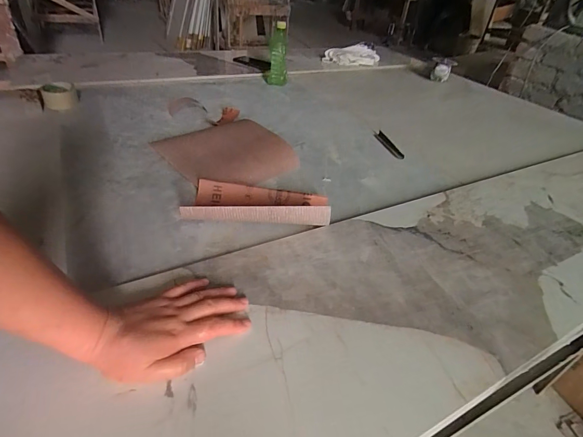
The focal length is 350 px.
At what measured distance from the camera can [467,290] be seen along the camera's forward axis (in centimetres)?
49.4

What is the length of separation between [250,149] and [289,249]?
0.27 m

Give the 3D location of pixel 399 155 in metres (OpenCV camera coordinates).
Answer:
(0.257, -0.149, 0.825)

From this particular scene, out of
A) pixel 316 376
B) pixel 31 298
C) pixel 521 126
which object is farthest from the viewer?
pixel 521 126

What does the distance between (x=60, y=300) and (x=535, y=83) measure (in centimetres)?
174.2

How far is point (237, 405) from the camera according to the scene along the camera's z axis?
13.60 inches

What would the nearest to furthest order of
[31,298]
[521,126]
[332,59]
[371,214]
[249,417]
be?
[31,298]
[249,417]
[371,214]
[521,126]
[332,59]

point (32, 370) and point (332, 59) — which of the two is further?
point (332, 59)

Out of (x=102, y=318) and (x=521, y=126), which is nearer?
(x=102, y=318)

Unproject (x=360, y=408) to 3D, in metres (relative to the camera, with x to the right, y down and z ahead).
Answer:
(0.070, 0.192, 0.352)

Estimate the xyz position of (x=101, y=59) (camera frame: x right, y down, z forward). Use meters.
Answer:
(-0.657, -0.549, 1.198)

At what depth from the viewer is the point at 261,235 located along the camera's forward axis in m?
0.56

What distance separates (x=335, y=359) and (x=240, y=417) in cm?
11.7

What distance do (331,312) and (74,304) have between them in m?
0.28

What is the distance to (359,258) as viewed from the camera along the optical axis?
20.67 inches

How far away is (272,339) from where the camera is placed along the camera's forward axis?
40.4cm

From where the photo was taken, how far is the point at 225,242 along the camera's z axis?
0.55m

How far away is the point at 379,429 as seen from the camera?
33.8 cm

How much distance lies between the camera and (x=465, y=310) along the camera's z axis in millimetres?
462

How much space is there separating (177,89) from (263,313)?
91.4 cm

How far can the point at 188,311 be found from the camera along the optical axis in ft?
1.28

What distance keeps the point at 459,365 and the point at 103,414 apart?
375mm

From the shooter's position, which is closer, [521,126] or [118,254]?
[118,254]
